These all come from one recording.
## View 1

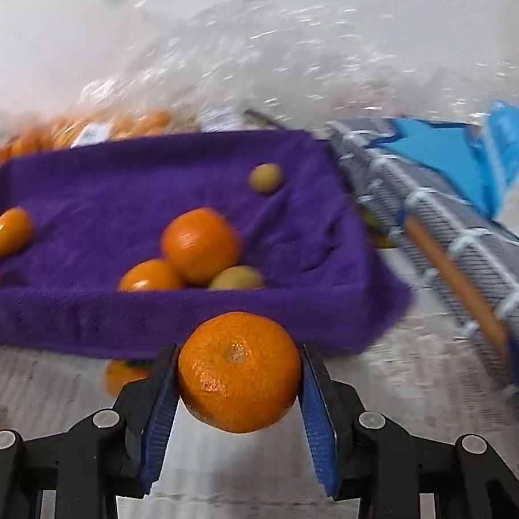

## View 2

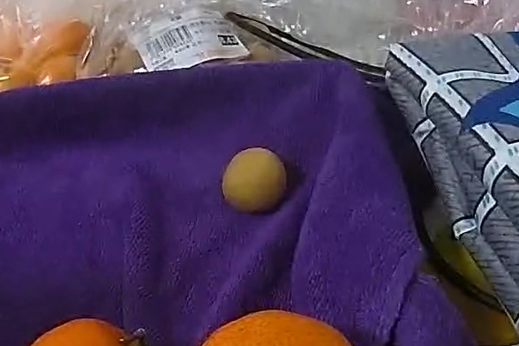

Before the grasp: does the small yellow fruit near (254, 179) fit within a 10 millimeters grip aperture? No.
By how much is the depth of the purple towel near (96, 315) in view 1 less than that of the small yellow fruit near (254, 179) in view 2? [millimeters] 44 millimeters.
